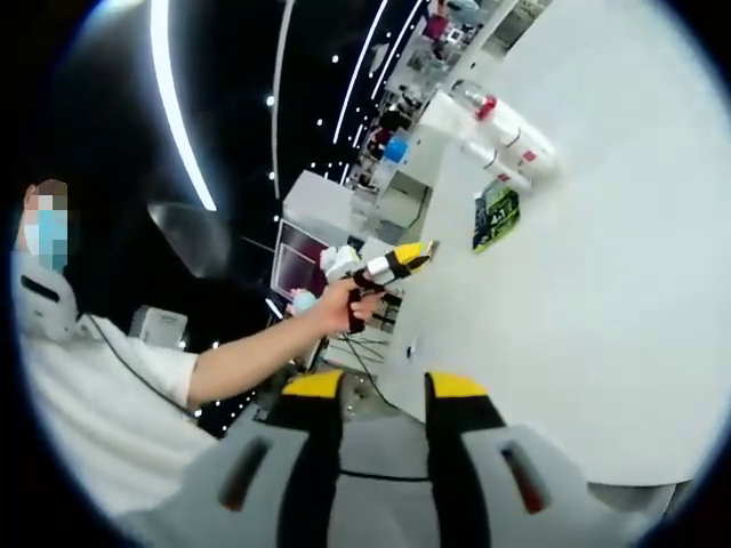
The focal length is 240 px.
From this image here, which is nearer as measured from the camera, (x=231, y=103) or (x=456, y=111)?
(x=456, y=111)

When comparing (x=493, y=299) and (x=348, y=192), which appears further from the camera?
(x=348, y=192)

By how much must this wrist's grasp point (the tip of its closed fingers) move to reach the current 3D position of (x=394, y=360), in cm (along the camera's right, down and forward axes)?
(1.7, 15.6, 38.8)

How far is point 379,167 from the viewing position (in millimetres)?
3321

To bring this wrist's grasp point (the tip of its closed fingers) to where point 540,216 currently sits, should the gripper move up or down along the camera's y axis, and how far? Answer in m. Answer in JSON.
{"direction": "up", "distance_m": 0.120}

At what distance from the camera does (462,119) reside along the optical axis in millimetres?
264

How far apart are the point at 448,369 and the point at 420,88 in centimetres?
600.2

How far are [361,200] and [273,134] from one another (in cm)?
190.2

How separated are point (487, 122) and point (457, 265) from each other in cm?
26.1

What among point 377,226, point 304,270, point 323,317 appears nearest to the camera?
point 323,317

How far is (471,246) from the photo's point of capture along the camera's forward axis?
410mm

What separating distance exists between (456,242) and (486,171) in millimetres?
175

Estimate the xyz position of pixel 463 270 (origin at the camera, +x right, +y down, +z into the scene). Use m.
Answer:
(0.142, 0.005, 0.405)

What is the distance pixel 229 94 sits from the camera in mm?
1720

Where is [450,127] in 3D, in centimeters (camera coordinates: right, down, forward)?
(9.4, -19.3, 27.9)

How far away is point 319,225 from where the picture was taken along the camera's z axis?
4695 mm

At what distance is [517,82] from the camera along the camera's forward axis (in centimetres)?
41.7

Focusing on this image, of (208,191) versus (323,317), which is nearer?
(323,317)

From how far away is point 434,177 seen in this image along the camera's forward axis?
2.930 metres

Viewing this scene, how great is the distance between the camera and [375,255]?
2.173 m

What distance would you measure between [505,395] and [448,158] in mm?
831

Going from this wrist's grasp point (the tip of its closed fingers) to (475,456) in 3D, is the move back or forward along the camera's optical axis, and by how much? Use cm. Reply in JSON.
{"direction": "back", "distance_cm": 8.0}

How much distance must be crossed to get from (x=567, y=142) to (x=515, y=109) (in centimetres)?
26.6

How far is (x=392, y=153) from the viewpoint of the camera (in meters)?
2.915

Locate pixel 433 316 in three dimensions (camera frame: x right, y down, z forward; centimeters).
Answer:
(9.6, 9.3, 43.7)

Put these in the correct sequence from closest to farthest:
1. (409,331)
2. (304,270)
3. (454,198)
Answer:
(409,331), (454,198), (304,270)

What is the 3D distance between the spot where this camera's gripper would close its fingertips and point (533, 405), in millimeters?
147
